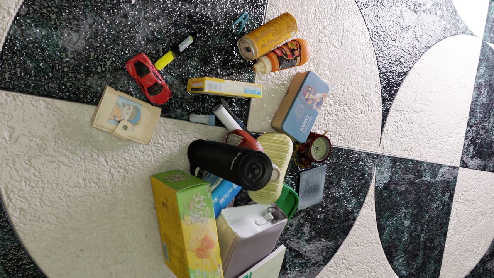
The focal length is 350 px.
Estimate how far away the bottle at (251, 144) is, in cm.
72.1
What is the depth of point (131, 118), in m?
0.679
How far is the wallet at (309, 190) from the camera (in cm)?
95.3
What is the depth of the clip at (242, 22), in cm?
80.3
